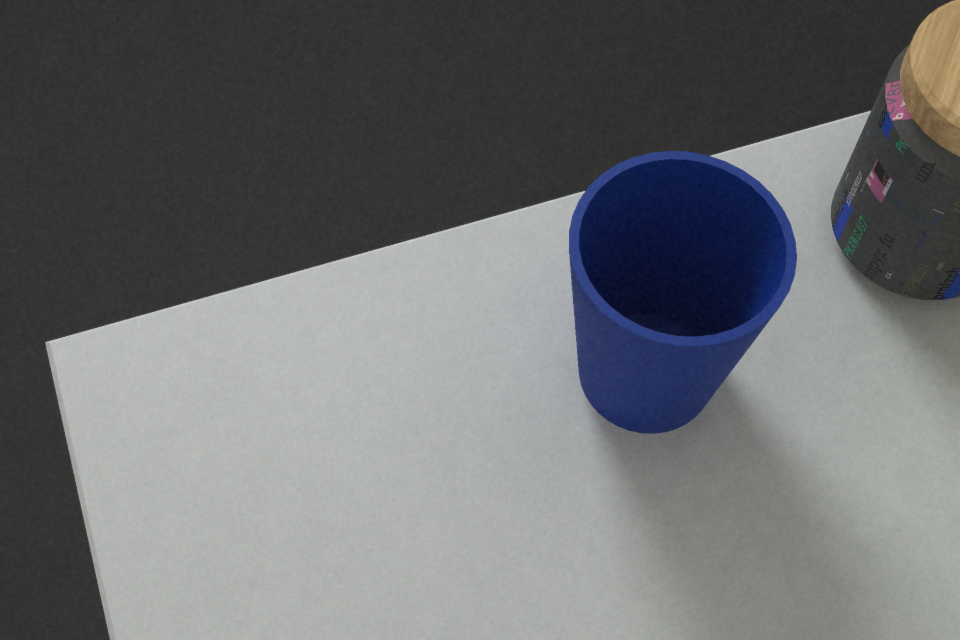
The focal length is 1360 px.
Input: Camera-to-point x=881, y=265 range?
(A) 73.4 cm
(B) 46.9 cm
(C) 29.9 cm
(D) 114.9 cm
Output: B
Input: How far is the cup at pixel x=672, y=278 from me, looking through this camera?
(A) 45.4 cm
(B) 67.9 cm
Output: A
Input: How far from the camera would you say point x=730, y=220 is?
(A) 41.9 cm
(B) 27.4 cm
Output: A
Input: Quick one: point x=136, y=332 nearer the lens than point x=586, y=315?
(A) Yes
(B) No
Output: B
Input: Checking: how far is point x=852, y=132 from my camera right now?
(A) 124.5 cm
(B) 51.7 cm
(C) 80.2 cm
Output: B
